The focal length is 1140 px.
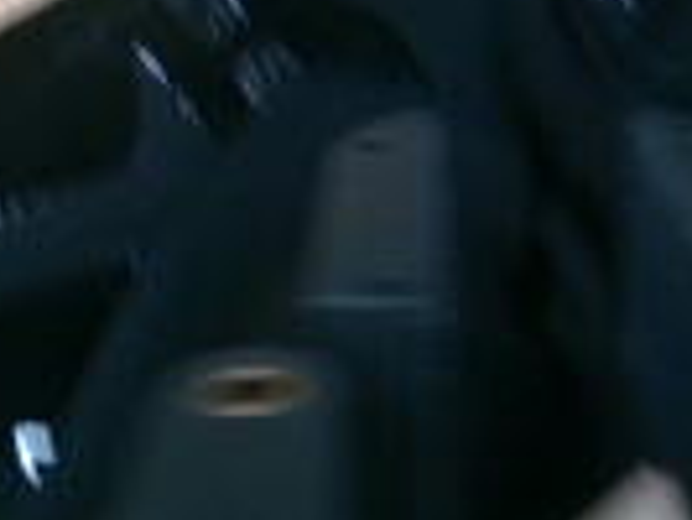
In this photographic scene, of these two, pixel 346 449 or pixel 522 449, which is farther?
pixel 522 449

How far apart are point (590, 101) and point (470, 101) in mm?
14

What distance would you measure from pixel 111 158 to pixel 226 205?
0.049ft

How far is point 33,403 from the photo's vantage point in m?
0.12

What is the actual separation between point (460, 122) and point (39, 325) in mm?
50

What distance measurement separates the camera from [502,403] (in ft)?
0.35

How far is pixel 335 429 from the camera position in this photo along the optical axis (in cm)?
6.4

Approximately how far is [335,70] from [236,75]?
0.01 meters

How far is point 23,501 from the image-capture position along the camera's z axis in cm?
11.0

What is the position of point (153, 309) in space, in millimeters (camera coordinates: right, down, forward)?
(-20, 5, 120)

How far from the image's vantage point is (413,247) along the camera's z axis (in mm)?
80

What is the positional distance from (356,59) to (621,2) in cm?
3.3

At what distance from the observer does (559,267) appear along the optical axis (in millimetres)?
116

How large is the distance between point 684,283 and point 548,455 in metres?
0.03

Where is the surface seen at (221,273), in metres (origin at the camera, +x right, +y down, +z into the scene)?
(-0.013, 0.001, 0.121)

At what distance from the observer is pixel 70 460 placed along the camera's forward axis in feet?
0.37

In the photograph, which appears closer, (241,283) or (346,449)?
(346,449)

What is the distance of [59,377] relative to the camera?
0.12m

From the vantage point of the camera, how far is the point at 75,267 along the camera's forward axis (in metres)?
0.12

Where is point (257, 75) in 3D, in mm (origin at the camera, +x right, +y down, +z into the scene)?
(-10, -22, 135)

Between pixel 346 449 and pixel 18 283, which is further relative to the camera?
pixel 18 283
